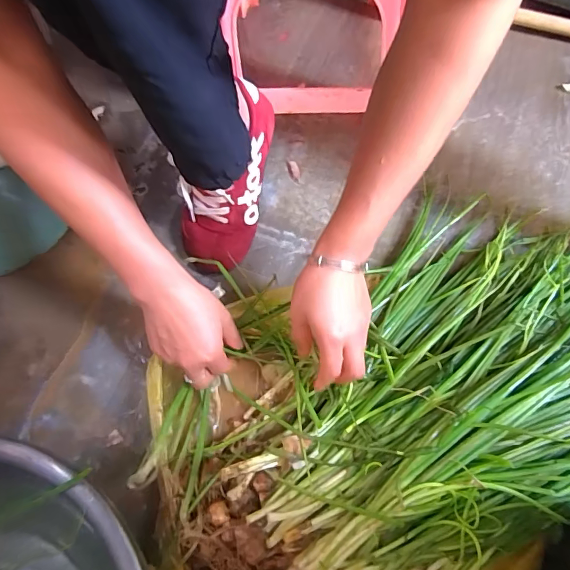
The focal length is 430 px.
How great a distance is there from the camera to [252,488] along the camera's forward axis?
16.98 inches

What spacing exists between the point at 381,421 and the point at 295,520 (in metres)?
0.124

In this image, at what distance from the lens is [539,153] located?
60.1cm

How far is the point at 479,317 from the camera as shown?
0.454m

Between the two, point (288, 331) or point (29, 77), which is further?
point (288, 331)

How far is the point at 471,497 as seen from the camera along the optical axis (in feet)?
1.150

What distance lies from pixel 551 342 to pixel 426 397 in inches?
5.38

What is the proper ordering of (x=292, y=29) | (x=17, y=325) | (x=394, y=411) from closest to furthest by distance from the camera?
(x=394, y=411) < (x=17, y=325) < (x=292, y=29)

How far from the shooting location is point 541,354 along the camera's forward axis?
385 millimetres

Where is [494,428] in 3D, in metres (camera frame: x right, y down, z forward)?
(0.193, 0.132, 0.362)

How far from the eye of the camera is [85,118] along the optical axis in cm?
37.1

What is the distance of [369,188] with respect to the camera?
1.112 feet

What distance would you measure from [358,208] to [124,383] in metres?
0.350

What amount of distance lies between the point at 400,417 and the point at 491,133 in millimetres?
447

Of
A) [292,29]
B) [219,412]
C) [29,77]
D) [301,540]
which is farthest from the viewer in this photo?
[292,29]

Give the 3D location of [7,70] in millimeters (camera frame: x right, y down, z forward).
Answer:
(-184, -144, 324)

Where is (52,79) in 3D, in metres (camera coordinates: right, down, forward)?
(-0.167, -0.150, 0.348)

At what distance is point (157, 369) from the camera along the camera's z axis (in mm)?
465

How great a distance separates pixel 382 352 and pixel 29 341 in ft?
1.393

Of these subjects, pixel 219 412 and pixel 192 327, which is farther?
pixel 219 412

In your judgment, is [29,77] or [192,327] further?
[192,327]

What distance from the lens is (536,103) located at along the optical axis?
635mm

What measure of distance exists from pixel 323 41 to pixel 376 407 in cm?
60.1
